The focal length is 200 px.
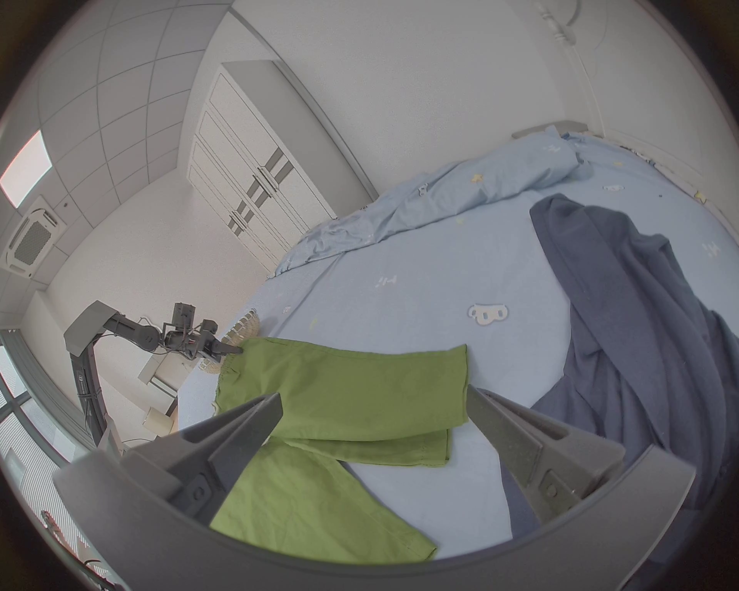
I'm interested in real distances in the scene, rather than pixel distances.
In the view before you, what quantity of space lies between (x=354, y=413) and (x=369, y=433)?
32 millimetres

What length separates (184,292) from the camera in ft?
7.39

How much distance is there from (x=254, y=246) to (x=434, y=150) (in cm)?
205.5

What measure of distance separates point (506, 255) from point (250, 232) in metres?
2.30

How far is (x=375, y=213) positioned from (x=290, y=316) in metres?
0.46

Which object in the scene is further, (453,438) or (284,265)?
(284,265)

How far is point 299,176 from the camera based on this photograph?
1205mm

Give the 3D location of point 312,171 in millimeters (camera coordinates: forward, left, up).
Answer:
(1208, 386, 855)

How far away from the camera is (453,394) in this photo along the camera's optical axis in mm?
171

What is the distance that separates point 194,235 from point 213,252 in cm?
36.9

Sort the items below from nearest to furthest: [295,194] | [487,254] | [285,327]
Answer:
[487,254] < [285,327] < [295,194]

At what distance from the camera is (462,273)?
312mm

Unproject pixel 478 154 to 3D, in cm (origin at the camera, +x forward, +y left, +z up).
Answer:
(105.2, -73.4, 94.4)

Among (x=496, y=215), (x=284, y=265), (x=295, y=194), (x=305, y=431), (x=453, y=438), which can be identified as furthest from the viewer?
(x=295, y=194)

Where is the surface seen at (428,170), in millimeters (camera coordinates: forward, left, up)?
(1293, -445, 923)

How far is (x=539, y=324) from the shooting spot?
0.593 feet

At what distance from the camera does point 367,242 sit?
2.130 feet

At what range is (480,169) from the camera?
43.8 centimetres

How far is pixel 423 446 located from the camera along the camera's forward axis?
15.8 centimetres

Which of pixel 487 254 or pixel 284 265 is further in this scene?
pixel 284 265

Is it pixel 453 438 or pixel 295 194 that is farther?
pixel 295 194

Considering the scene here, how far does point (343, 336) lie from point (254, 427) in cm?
30.7

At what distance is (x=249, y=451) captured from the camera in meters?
0.06
